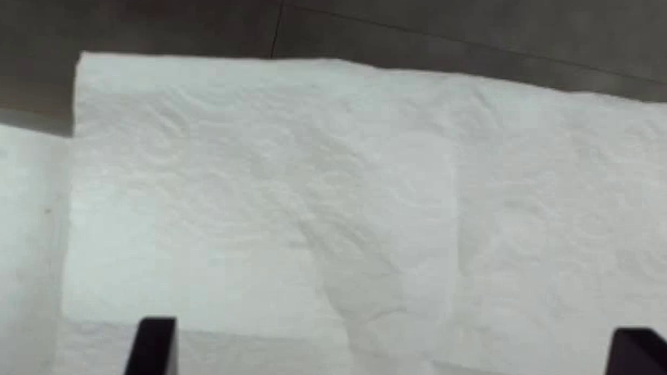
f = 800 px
Operator: How much distance separates the camera from the surface at (146, 355)?
A. 8.5 cm B. 13.3 cm
Robot: B
Operator: How far from the camera would you say the surface at (616, 241) is?
A. 15.1 cm B. 25.9 cm
Robot: B
Operator: Assess if the surface at (433, 360) is at a larger distance from the camera than the surface at (418, 24).
A. Yes B. No
Robot: B
Operator: Estimate the real-world distance between the surface at (616, 241) and the surface at (644, 90).
A. 100.0 cm B. 177.8 cm
Robot: A
Operator: Distance of the surface at (644, 90) from camera < 300 cm?
A. Yes B. No
Robot: A
